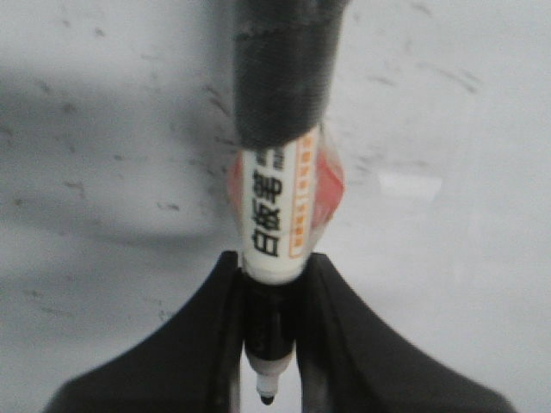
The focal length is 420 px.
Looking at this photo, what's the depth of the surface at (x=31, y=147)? About 12.1 centimeters from the camera.
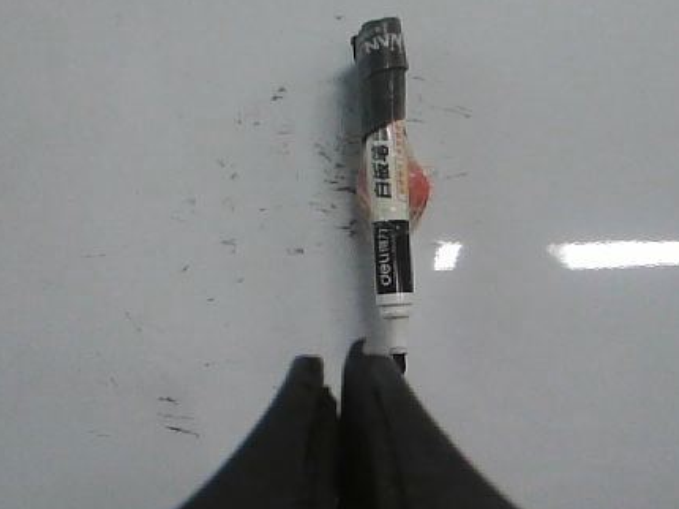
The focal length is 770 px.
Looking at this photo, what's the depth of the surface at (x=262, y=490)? About 7.7 centimeters from the camera.
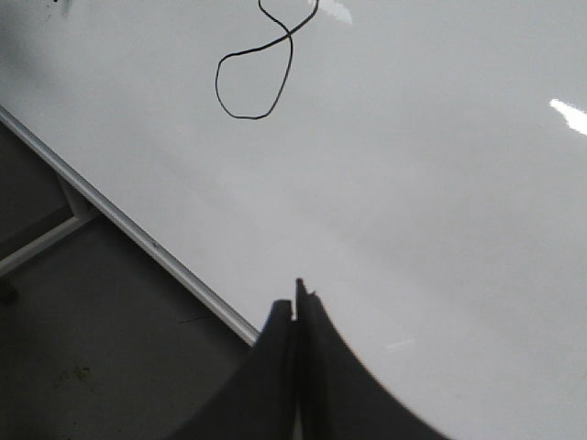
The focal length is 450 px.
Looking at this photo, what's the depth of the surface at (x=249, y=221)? About 41.6 centimeters from the camera.
